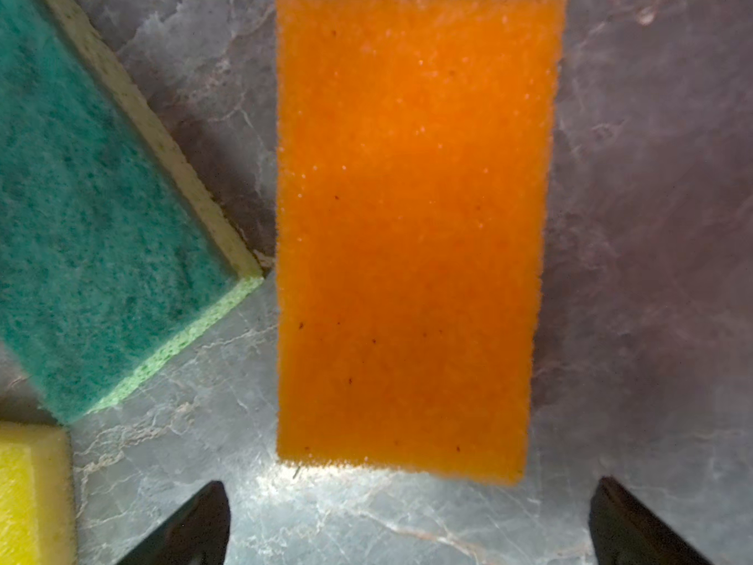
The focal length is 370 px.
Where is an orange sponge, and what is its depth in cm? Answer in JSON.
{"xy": [417, 76], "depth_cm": 9.2}
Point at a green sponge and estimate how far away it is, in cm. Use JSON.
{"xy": [37, 172], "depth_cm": 10.0}
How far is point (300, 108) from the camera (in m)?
0.096
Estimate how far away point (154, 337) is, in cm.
10.2
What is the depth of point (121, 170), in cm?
9.8
